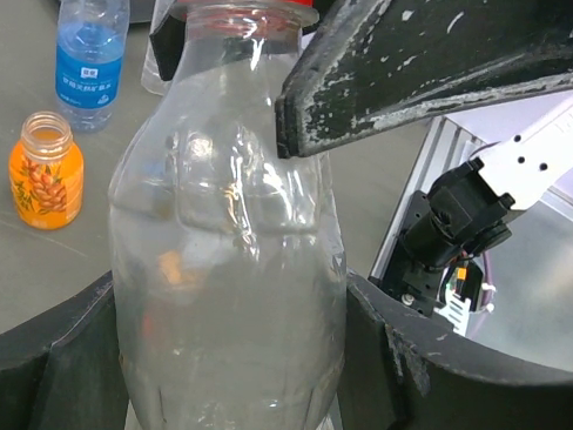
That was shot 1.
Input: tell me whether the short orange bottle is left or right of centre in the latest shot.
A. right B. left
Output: B
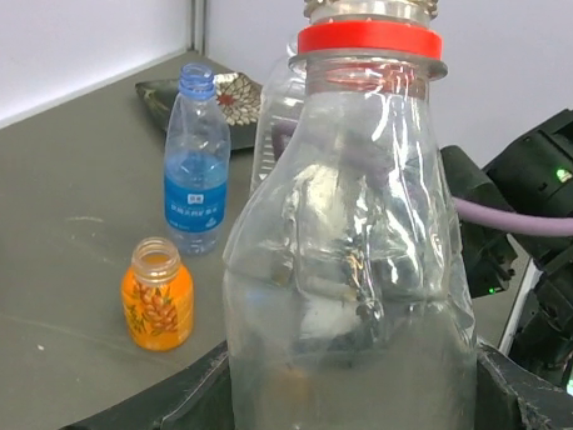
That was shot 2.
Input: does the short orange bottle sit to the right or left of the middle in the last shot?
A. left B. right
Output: A
